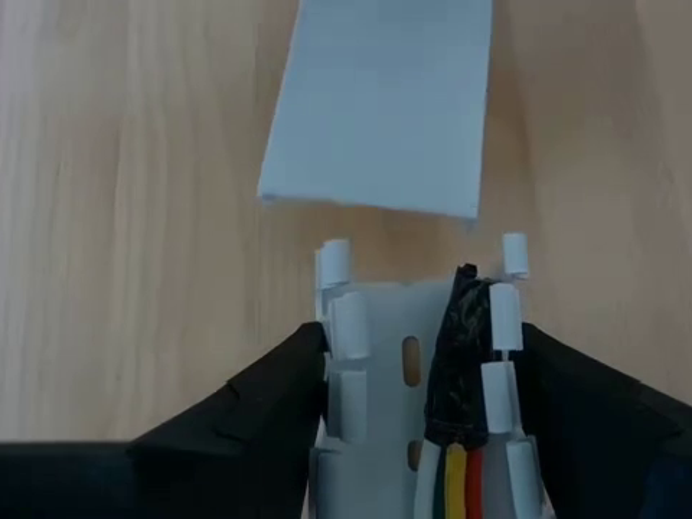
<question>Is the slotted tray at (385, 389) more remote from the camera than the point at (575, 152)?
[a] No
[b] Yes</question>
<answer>[a] No</answer>
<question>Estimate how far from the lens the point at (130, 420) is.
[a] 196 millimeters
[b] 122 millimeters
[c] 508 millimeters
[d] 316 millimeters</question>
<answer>[b] 122 millimeters</answer>
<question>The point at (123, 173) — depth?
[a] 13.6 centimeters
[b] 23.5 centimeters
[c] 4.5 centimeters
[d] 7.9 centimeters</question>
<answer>[a] 13.6 centimeters</answer>
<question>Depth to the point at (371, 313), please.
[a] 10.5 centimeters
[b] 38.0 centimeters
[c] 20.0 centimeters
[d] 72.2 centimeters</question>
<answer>[a] 10.5 centimeters</answer>
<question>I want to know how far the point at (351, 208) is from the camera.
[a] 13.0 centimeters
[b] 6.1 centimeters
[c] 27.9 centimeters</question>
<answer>[a] 13.0 centimeters</answer>
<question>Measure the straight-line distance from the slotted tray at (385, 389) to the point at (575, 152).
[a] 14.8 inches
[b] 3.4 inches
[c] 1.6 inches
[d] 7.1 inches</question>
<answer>[b] 3.4 inches</answer>
